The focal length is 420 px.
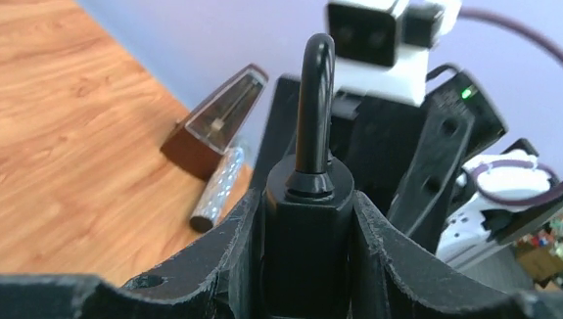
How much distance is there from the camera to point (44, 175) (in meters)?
0.544

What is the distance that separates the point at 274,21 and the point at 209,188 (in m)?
0.332

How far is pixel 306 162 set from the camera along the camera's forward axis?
120 millimetres

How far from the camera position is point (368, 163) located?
23.2 centimetres

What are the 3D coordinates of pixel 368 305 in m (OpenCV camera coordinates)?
(0.022, 0.036, 0.104)

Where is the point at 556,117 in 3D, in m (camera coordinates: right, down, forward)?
(0.481, -0.072, 0.701)

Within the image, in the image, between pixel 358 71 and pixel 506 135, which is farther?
pixel 506 135

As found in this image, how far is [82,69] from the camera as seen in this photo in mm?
707

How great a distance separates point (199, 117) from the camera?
68.1cm

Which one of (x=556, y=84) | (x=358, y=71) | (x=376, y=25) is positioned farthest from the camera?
(x=556, y=84)

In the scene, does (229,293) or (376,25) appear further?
(376,25)

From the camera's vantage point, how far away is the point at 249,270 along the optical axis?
0.113 metres

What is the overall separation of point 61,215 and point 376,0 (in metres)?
0.464

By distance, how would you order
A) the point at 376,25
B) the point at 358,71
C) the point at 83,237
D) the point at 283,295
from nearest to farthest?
the point at 283,295
the point at 376,25
the point at 358,71
the point at 83,237

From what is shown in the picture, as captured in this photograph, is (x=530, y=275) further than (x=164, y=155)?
Yes

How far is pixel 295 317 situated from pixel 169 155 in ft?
2.005

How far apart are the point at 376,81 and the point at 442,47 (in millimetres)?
541

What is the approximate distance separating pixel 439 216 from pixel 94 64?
68.7 centimetres

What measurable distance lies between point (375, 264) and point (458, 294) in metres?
0.028

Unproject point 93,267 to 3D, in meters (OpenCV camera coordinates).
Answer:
(-0.218, 0.126, 0.511)

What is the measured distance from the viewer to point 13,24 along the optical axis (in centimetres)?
66.8

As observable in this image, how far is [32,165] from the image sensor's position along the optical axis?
1.774 ft

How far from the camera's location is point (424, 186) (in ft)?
0.659
